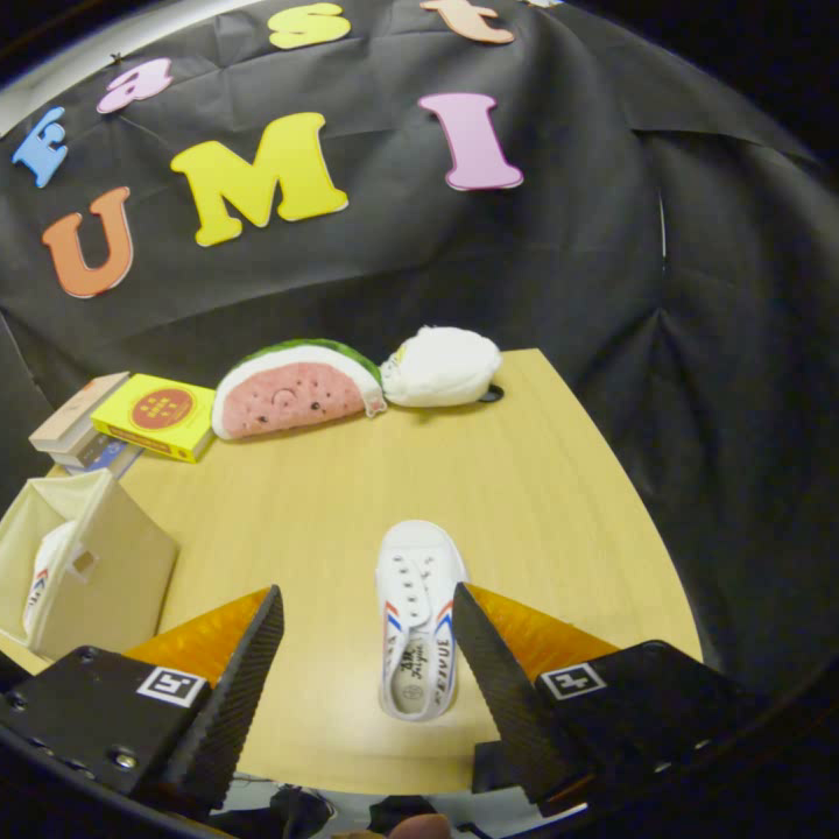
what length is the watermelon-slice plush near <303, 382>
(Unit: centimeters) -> approx. 27.5 centimeters
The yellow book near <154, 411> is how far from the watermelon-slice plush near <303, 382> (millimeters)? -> approx. 320 millimeters
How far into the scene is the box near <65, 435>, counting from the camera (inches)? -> approx. 22.4 inches
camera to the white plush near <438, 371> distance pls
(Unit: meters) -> approx. 0.542 meters
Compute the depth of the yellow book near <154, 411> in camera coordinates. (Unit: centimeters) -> approx. 63.6 centimeters
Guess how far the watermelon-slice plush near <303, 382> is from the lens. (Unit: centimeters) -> approx. 58.3 centimeters
